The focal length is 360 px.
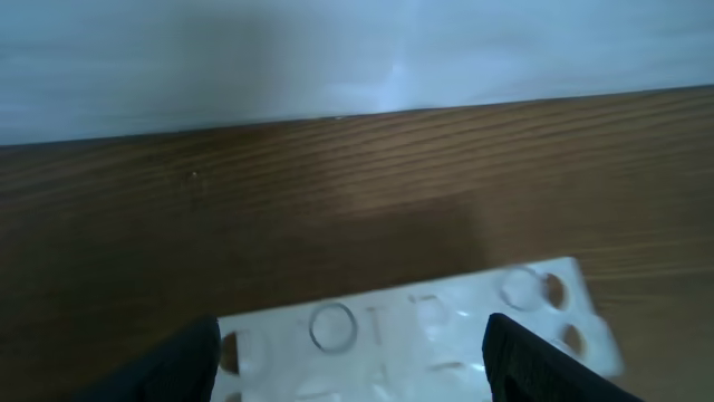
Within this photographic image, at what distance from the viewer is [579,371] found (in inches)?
2.54

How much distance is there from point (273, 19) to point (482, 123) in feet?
0.635

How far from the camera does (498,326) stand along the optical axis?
0.086 meters

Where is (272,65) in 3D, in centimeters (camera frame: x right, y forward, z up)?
(-5.0, 23.8, 9.0)

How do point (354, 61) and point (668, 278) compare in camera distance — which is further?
point (668, 278)

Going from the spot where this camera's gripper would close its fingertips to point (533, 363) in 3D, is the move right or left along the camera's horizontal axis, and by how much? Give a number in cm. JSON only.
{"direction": "right", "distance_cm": 3.6}

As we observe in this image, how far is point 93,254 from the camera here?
24.1 centimetres

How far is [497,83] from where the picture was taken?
0.294 m

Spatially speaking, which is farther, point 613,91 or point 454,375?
point 613,91

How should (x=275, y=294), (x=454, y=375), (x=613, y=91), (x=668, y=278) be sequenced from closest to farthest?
1. (x=454, y=375)
2. (x=275, y=294)
3. (x=668, y=278)
4. (x=613, y=91)

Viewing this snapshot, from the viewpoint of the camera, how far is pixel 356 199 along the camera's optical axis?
27.4 centimetres

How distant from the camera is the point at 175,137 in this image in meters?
0.275

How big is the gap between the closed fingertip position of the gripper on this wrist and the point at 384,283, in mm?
161

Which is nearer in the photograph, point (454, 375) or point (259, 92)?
point (454, 375)

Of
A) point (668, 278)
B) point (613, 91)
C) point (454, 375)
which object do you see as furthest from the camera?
point (613, 91)

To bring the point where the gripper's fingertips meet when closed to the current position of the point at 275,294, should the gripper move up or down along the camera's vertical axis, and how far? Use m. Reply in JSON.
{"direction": "down", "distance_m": 0.026}

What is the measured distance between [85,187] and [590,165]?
400 mm

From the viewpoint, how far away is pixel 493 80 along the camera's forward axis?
0.290 metres

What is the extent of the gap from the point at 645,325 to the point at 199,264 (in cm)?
32.6

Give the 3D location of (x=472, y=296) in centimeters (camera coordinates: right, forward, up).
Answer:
(5.8, 17.0, -4.5)

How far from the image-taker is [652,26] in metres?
0.265

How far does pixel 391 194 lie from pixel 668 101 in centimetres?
29.7

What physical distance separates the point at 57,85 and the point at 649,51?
436 mm

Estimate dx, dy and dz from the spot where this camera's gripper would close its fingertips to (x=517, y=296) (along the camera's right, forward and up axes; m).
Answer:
(0.080, 0.076, -0.009)

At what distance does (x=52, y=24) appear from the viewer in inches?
7.33

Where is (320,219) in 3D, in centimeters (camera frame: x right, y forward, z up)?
(-2.1, 26.5, -1.3)
